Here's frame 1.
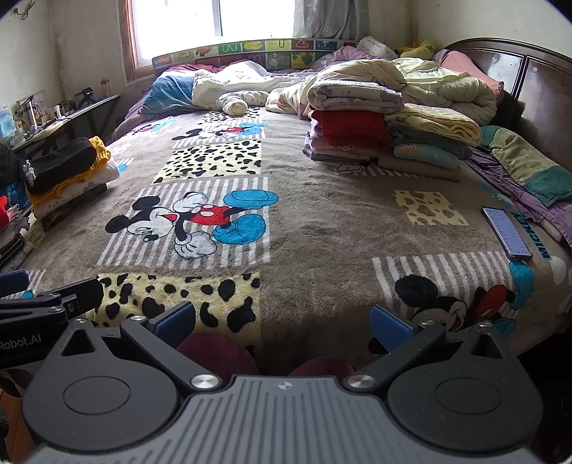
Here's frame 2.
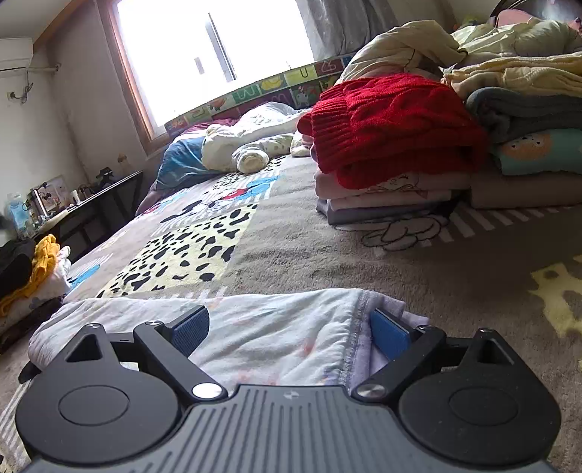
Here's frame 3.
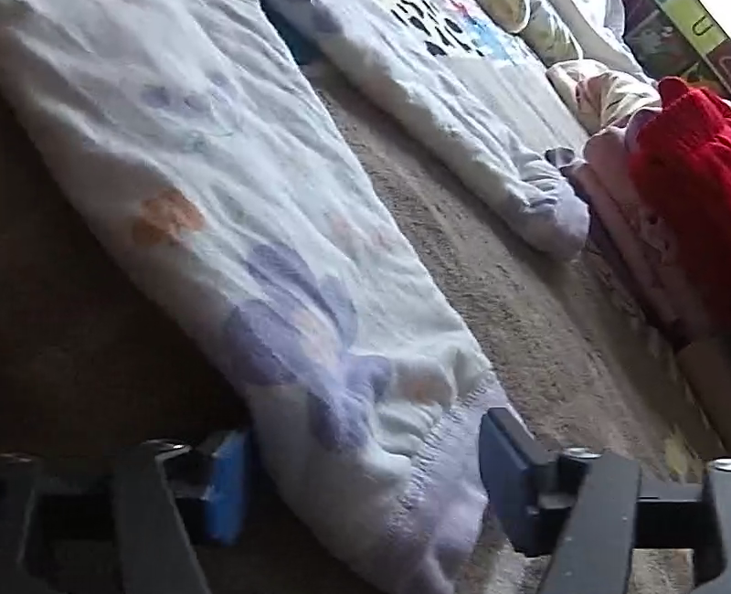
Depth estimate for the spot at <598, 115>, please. around 103.1cm
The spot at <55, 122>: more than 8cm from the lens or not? yes
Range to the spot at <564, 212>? around 39.0cm
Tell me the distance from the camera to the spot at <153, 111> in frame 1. around 134.3cm
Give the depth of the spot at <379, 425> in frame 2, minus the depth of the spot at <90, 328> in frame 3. -10.4cm
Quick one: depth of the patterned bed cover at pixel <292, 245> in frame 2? around 34.2cm
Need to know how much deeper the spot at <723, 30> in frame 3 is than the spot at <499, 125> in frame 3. around 111.8cm
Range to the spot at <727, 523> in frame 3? around 6.8cm
